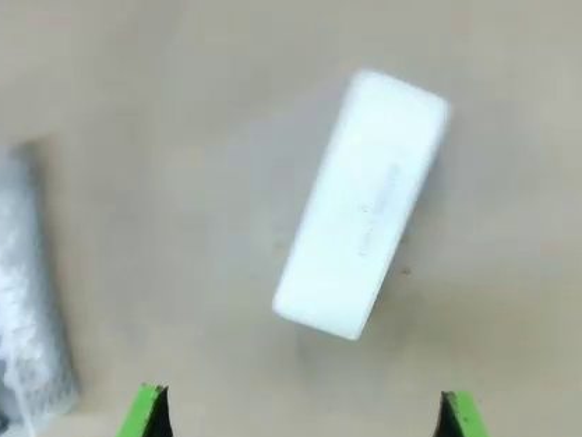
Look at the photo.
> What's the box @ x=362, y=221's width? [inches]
1.9
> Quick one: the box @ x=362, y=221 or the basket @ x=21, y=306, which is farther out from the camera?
basket
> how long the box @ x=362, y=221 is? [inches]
5.1
